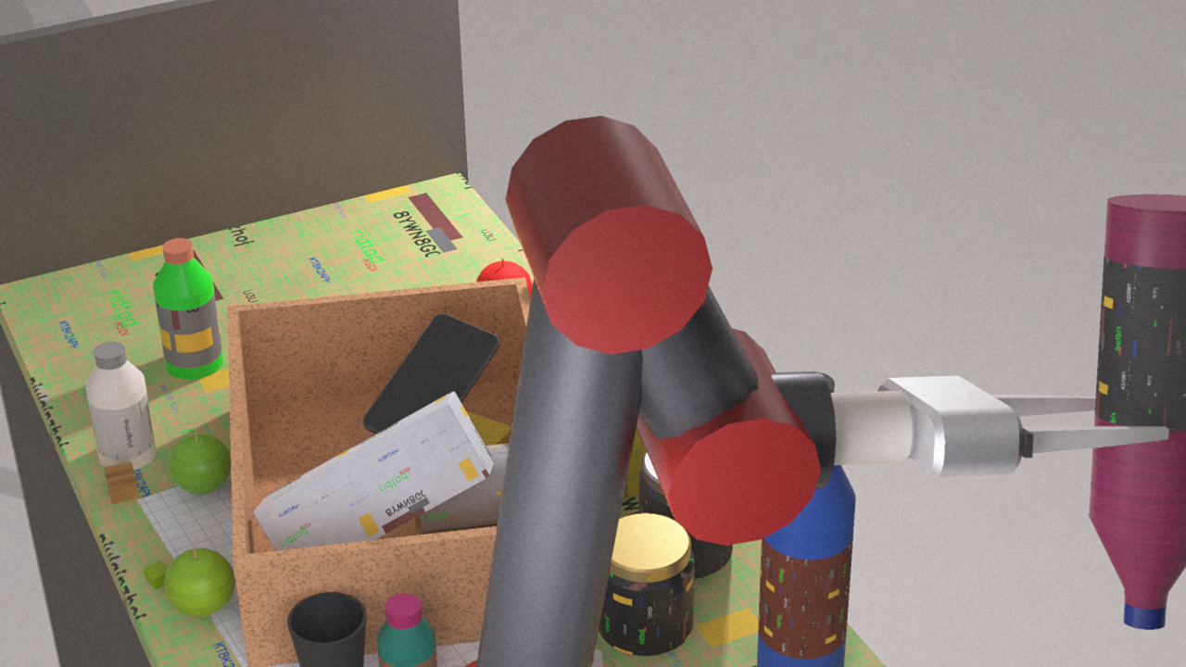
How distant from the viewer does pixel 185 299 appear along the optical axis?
2146mm

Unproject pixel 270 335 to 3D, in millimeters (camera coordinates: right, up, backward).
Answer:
(-325, -2, -2109)

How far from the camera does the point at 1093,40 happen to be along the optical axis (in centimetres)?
492.1

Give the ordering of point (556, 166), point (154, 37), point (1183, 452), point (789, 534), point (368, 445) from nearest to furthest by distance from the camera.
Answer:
1. point (556, 166)
2. point (1183, 452)
3. point (789, 534)
4. point (368, 445)
5. point (154, 37)

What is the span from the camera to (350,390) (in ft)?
7.090

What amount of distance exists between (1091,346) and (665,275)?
2.754 m

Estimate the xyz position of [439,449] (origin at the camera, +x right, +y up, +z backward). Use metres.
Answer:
(-0.136, -0.103, -1.857)

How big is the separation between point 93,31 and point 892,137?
2585 millimetres

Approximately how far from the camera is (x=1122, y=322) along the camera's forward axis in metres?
1.468

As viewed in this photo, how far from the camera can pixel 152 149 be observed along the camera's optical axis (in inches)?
92.79

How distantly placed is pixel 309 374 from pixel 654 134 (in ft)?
8.248

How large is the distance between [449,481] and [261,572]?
0.621ft

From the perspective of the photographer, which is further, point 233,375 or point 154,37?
point 154,37

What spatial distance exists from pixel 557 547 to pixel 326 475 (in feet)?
1.685

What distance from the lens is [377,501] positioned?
186.5 cm

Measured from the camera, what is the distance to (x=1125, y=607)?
153.4cm

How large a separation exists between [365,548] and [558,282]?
0.591m

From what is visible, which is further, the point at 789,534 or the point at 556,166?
the point at 789,534

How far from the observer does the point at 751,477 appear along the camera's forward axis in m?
1.400

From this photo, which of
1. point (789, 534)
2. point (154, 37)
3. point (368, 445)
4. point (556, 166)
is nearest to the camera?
point (556, 166)

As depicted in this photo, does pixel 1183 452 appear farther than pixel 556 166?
Yes

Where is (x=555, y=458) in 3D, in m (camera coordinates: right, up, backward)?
(-0.024, -0.081, -1.358)

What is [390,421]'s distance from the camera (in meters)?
1.978
